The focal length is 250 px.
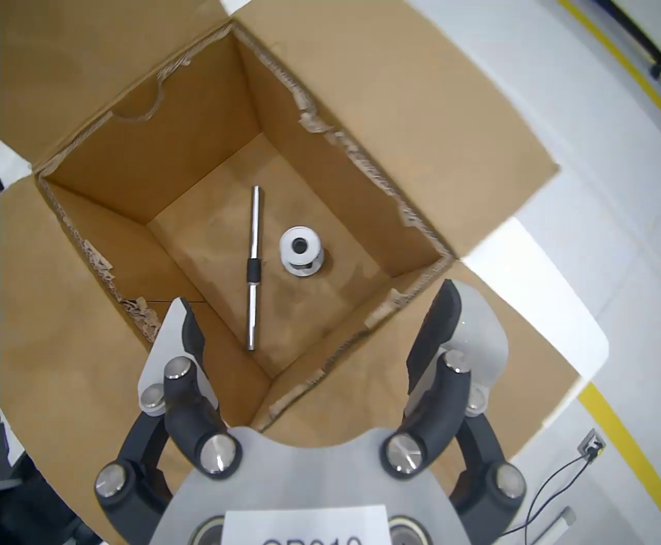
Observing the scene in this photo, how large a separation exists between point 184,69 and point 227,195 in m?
0.158

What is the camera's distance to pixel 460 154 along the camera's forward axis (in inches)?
7.98

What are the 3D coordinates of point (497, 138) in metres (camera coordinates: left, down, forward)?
(-0.148, -0.114, 0.202)

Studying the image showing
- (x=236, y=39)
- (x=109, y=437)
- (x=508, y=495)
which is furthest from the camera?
(x=236, y=39)

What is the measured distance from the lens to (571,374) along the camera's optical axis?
18.4cm

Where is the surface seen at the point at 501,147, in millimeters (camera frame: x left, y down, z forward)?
(-151, -106, 202)

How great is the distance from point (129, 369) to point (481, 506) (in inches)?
8.77

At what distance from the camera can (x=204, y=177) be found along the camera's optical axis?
1.174ft

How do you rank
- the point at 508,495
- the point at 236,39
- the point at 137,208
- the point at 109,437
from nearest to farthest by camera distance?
1. the point at 508,495
2. the point at 109,437
3. the point at 236,39
4. the point at 137,208

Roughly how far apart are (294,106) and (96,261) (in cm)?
21.9

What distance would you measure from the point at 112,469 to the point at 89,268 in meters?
0.185

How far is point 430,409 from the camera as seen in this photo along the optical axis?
0.067 meters

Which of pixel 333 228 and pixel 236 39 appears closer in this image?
pixel 236 39

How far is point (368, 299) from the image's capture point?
326mm

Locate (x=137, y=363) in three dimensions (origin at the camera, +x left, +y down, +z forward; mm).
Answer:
(140, 69, 183)

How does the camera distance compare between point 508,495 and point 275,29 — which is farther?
point 275,29

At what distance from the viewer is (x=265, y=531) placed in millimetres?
46

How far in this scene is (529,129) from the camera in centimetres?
20.3

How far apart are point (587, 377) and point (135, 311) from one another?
59.2 cm

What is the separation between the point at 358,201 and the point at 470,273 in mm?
128

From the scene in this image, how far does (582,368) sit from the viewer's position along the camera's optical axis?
1.157 feet

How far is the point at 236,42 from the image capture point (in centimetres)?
22.9
